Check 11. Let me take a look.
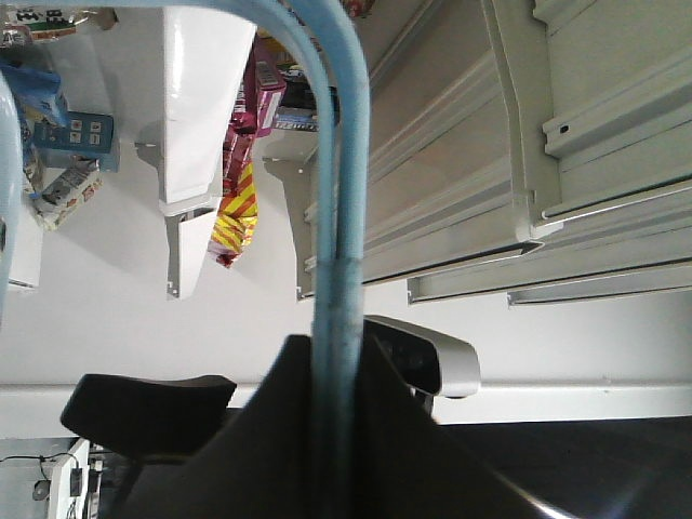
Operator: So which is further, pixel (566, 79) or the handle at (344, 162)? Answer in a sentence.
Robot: Pixel (566, 79) is further away.
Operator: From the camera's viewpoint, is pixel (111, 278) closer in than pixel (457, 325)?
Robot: Yep
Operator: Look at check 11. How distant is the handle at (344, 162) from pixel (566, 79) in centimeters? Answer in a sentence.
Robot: That's roughly 42.6 centimeters.
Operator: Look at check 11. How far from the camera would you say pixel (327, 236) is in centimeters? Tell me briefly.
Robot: Close to 10.7 centimeters.
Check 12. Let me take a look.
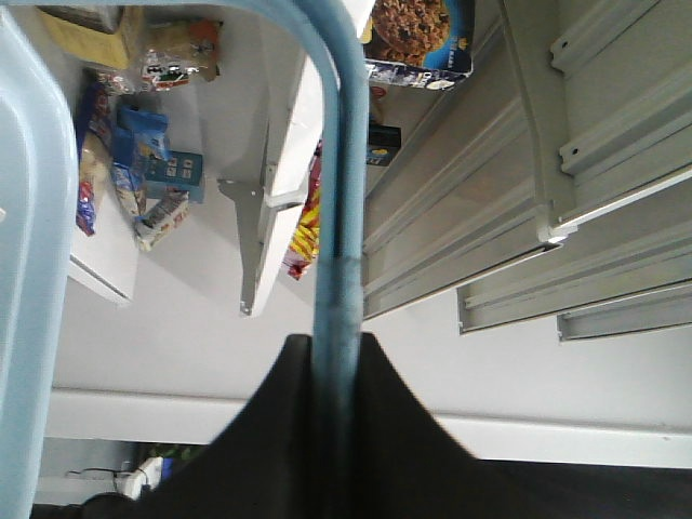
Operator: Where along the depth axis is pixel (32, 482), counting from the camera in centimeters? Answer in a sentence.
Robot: It's roughly 22.6 centimeters from the lens.
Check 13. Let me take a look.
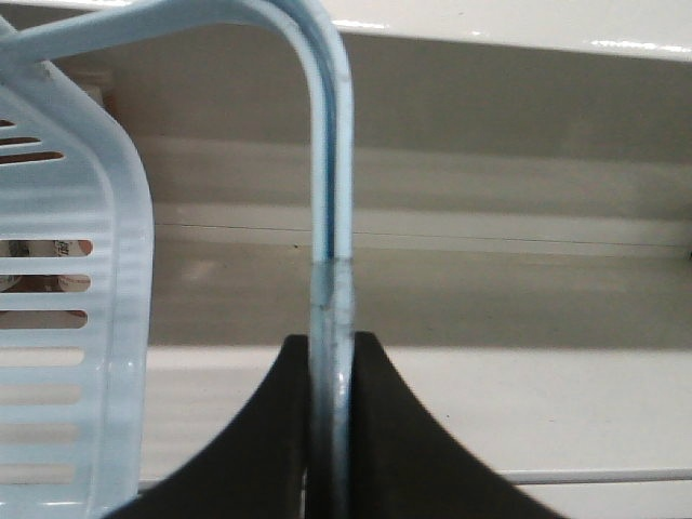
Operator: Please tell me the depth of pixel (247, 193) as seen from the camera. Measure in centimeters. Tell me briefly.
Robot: Approximately 58.4 centimeters.
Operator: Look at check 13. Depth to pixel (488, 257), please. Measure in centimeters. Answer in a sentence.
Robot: The depth is 66.0 centimeters.
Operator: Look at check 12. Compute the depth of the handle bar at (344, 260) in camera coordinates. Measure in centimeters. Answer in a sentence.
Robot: The camera is 11.2 centimeters from the handle bar at (344, 260).
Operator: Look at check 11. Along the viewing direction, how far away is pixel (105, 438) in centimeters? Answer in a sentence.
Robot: I'd say 22.9 centimeters.
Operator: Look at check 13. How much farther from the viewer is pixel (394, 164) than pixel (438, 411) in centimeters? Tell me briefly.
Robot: Roughly 18.6 centimeters farther from the camera.
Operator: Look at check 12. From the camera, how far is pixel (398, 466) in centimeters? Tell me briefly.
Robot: Somewhere near 7.3 centimeters.
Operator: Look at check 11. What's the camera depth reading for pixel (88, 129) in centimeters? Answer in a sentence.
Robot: It's 105.5 centimeters away.
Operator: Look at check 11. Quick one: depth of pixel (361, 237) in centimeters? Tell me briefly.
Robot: About 11.0 centimeters.
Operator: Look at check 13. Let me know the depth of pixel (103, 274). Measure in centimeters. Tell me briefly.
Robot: 23.5 centimeters or so.
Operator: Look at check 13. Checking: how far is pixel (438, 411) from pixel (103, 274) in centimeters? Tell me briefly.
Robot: 27.8 centimeters
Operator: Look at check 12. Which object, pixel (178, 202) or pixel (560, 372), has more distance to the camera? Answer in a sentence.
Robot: I think pixel (560, 372).
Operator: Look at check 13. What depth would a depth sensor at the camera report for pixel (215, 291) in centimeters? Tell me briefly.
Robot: 52.6 centimeters from the camera.
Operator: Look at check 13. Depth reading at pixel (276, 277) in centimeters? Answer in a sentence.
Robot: The depth is 56.5 centimeters.
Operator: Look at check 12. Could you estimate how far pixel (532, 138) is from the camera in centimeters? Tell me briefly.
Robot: Somewhere near 59.7 centimeters.
